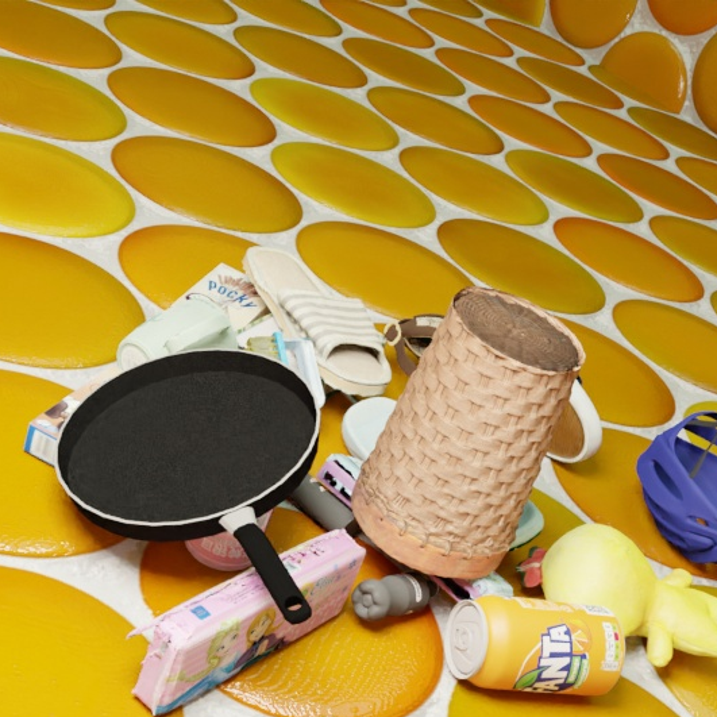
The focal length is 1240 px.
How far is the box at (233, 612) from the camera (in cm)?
98.3
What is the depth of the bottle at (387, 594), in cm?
109.2
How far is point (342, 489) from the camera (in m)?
1.14
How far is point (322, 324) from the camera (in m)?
1.34
